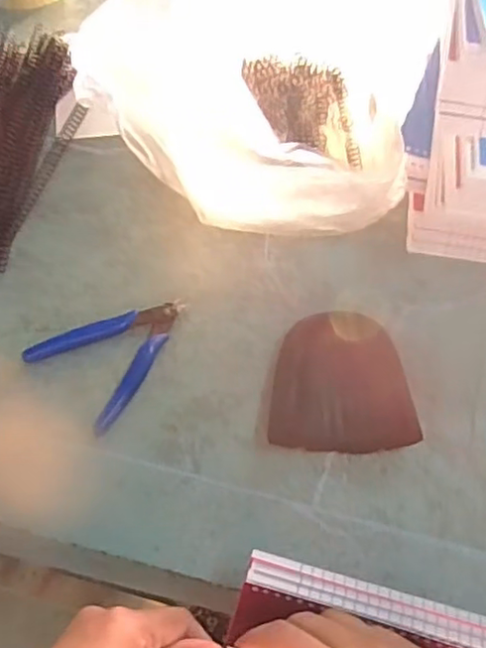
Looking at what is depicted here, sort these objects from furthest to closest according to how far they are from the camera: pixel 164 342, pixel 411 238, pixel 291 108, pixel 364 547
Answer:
pixel 291 108 > pixel 411 238 > pixel 164 342 > pixel 364 547

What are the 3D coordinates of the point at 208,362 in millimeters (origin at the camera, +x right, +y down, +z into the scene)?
(-26, 30, 467)

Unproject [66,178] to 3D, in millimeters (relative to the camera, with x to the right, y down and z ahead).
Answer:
(-157, -127, 565)

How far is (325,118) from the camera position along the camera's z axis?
60.9 cm

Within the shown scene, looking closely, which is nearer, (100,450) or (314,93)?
(100,450)

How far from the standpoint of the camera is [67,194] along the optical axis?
556 mm

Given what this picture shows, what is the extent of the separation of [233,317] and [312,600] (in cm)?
22.8

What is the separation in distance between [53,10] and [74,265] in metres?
0.357

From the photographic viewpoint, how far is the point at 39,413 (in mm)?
436

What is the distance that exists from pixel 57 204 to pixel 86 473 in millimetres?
248

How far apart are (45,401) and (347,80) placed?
43.4cm

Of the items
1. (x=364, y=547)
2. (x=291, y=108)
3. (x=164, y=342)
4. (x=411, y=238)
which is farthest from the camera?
(x=291, y=108)

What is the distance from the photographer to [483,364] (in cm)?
47.9

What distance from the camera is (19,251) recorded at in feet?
1.685

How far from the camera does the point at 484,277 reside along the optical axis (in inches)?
20.60

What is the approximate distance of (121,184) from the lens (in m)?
0.567

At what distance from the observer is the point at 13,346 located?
0.468 metres

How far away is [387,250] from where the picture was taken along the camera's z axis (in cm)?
53.6

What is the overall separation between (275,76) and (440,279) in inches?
10.28

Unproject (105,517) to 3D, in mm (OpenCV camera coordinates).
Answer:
(-91, 128, 400)

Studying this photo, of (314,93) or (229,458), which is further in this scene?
(314,93)

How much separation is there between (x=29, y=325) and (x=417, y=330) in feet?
0.977

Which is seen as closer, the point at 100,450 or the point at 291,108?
the point at 100,450
